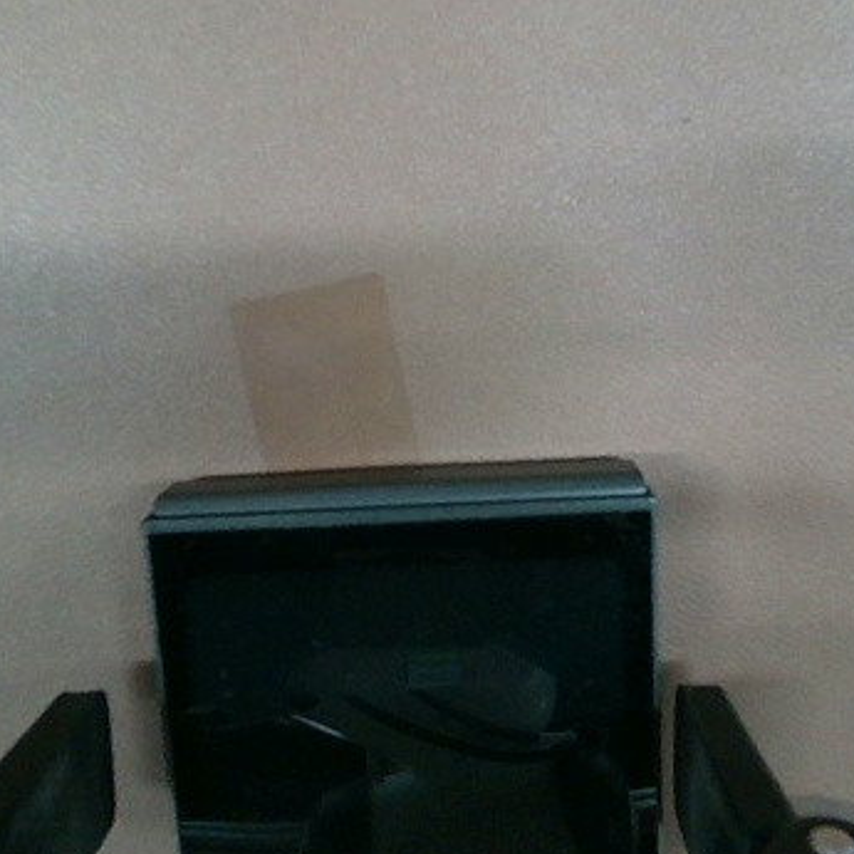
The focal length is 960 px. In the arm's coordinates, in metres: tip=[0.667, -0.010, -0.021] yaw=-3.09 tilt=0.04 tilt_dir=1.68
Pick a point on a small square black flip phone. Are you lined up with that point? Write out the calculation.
Small square black flip phone: pixel (402, 694)
Spot straight below the gripper: (398, 707)
Offset right in the image ≈ 0.003 m
Offset up in the image ≈ 0.017 m
Image right, in the arm's axes = (cos(yaw), sin(yaw)) = (cos(-3.09), sin(-3.09)) = (-0.999, -0.052)
Image up, in the arm's axes = (-sin(yaw), cos(yaw)) = (0.052, -0.999)
Move = offset right × image right + offset up × image up = 0.003 × (-0.999, -0.052) + 0.017 × (0.052, -0.999) = (-0.002, -0.017) m
Target = tip + move = (0.667, -0.010) + (-0.002, -0.017) = (0.665, -0.027) m
Length of the move = √((-0.002)² + (-0.017)²) = 0.017 m
Lined up (within 0.02 m)? 0.017 < 0.02, so yes
